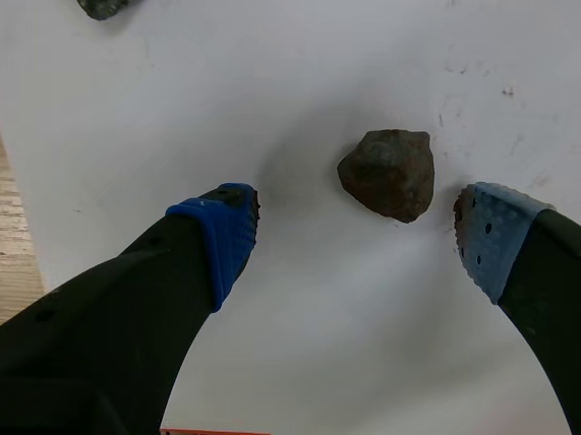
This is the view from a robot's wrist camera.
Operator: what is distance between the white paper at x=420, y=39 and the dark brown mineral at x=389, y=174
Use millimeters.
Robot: 35 millimeters
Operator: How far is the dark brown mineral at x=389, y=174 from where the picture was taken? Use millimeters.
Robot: 99 millimeters
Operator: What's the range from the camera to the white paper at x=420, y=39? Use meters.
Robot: 0.10 meters
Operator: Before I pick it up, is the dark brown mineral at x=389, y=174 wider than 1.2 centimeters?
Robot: yep
